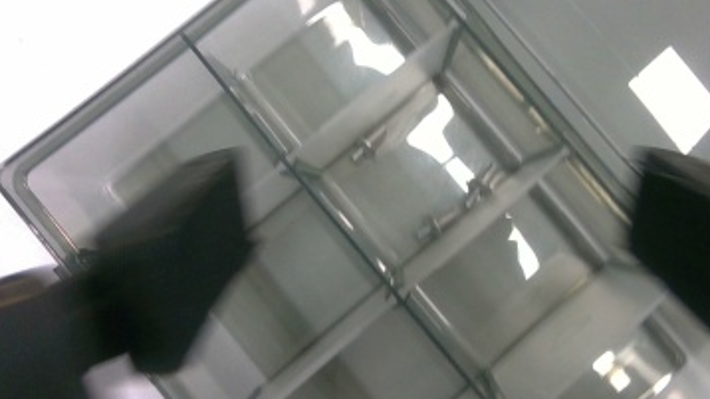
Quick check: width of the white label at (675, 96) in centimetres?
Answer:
Probably around 2.3 cm.
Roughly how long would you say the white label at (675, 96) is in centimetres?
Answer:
Looks like 3.4 cm.
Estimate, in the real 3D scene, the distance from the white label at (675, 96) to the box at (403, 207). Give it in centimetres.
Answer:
Approximately 11.3 cm.
